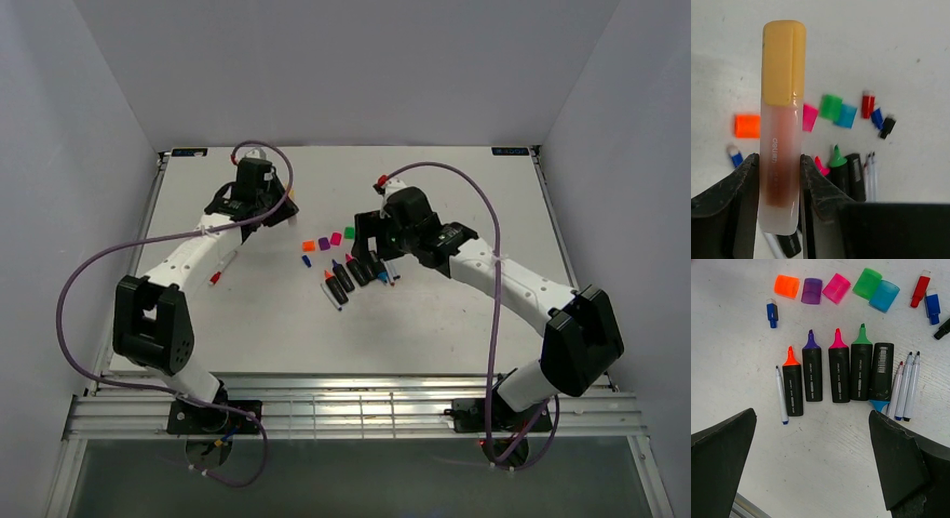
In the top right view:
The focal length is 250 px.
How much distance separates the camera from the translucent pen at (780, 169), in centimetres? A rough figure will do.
14
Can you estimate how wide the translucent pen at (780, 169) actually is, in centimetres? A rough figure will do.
2
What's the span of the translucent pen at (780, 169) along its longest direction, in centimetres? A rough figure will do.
12
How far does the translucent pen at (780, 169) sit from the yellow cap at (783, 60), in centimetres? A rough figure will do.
6
